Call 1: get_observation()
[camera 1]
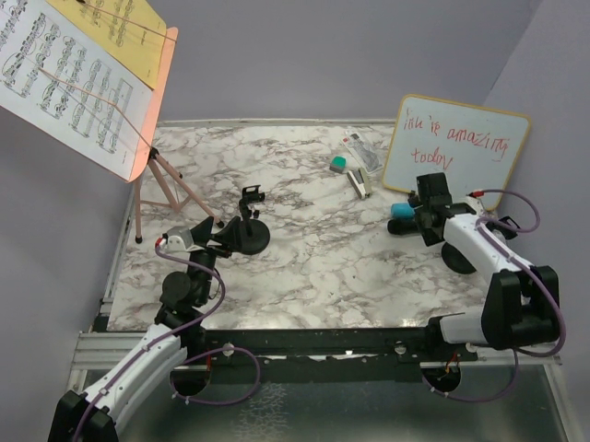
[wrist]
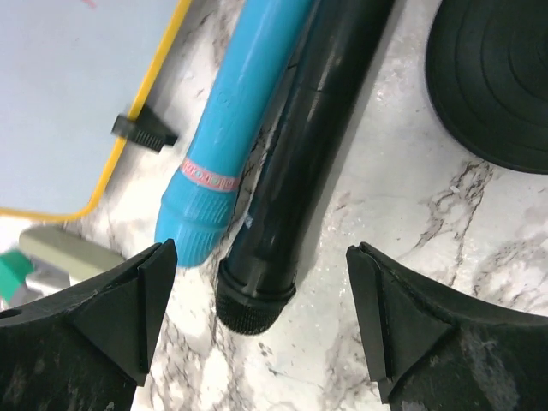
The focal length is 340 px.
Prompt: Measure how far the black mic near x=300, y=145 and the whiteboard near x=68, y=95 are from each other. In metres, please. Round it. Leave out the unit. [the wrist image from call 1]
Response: 0.14

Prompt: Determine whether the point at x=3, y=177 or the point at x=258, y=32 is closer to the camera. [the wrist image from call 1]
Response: point at x=258, y=32

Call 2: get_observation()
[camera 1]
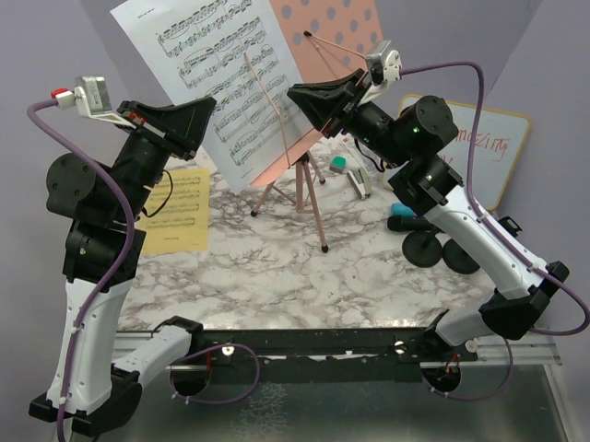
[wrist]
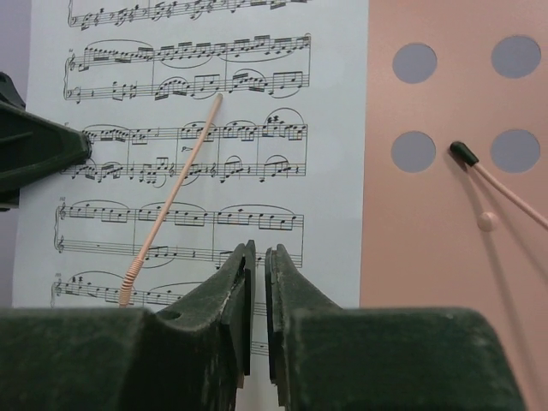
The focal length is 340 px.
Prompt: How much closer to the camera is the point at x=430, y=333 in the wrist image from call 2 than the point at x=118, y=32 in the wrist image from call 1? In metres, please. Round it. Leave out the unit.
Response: 0.15

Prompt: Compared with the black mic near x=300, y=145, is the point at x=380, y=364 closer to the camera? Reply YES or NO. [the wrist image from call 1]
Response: YES

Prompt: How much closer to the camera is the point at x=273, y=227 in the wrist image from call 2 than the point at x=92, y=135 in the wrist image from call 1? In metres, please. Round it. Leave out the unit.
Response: 0.04

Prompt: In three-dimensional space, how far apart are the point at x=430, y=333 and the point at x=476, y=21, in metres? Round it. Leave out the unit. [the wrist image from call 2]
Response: 0.19

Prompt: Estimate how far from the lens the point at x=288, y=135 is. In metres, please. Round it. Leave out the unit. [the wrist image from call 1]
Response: 0.17

